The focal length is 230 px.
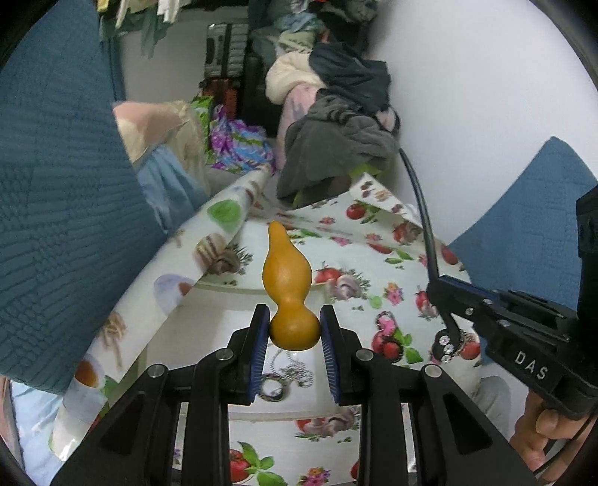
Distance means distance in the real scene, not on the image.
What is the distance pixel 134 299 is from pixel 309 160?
723 mm

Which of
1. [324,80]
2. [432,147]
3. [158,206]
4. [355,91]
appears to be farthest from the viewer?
[324,80]

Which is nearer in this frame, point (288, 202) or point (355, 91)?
point (355, 91)

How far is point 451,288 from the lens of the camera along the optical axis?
0.13m

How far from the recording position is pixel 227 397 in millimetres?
64

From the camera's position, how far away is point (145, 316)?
20.6 cm

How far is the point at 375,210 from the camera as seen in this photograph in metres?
0.71

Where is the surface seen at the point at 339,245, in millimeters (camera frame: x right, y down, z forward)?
(101, -13, 504)

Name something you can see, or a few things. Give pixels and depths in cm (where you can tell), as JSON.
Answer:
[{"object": "white box", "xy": [224, 325], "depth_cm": 35.9}, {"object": "orange gourd-shaped pendant", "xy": [288, 277], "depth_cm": 12.6}, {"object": "silver chain necklace", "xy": [288, 374]}]

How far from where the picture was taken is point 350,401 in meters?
0.06

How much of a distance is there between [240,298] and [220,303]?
4.9 cm

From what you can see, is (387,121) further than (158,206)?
Yes

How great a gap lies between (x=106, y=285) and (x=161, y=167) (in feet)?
0.99

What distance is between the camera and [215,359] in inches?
2.95

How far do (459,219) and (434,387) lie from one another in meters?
0.73

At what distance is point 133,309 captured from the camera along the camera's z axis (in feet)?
0.67

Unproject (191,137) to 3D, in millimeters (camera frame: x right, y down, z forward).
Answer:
(-338, -372, 639)

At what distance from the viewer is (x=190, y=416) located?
4.8 centimetres
